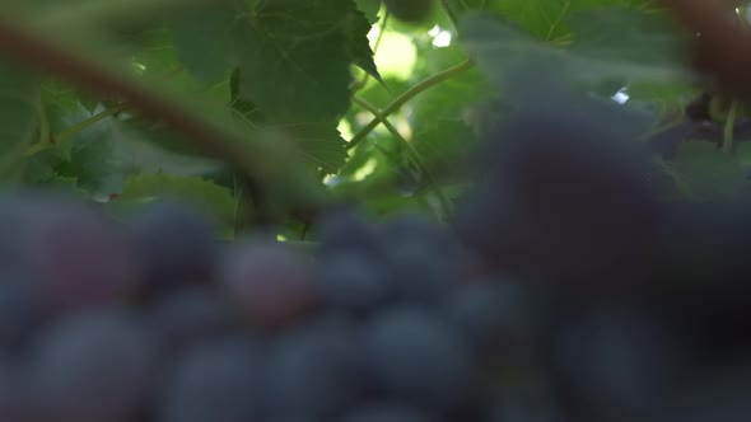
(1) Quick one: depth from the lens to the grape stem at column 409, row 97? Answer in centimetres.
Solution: About 64.9 centimetres from the camera.
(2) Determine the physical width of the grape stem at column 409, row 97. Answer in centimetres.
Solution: It's about 0.4 centimetres across.
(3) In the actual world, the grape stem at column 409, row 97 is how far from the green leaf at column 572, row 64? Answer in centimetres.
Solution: roughly 26.7 centimetres
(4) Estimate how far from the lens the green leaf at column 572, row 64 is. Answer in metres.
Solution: That's 0.387 metres.
